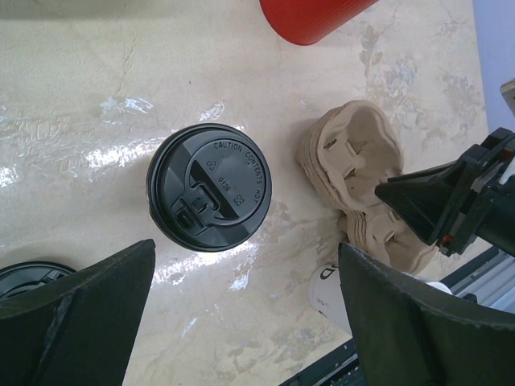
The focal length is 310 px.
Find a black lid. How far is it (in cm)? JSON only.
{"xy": [210, 182], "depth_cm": 20.9}
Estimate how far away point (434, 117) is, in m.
0.514
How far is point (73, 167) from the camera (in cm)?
27.1
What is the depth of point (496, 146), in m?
0.234
